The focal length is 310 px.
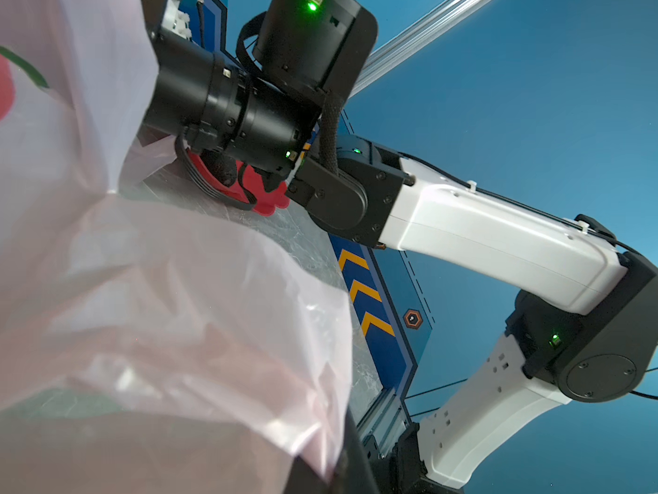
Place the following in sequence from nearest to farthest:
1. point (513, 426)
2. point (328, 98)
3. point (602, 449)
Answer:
point (328, 98), point (513, 426), point (602, 449)

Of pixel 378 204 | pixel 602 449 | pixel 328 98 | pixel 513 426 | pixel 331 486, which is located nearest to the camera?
pixel 331 486

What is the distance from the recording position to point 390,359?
0.77 meters

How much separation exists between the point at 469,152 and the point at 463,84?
0.16 m

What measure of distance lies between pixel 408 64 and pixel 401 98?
87 millimetres

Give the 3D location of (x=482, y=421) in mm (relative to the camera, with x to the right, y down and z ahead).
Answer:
(156, 166, 329)

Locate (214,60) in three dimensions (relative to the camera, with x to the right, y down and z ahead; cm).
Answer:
(-7.3, -11.1, 19.5)

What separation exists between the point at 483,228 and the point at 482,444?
0.798 feet

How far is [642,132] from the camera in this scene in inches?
23.83

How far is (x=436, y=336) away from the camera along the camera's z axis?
2.471 ft

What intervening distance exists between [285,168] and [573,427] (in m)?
0.75

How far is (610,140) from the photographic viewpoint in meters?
0.63

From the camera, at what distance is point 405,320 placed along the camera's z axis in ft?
2.57

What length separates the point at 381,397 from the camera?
0.73 m

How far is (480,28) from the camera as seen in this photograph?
0.75 meters

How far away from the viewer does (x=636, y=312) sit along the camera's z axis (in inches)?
8.81

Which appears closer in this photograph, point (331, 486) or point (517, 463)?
point (331, 486)

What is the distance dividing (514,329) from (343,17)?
30.1 cm

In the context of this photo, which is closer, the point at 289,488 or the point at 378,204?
the point at 289,488

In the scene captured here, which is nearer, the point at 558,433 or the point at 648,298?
the point at 648,298

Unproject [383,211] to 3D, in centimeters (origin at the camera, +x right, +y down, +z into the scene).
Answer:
(3.9, -2.4, 22.2)

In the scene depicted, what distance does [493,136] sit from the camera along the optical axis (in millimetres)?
720

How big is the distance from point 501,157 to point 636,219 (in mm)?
264
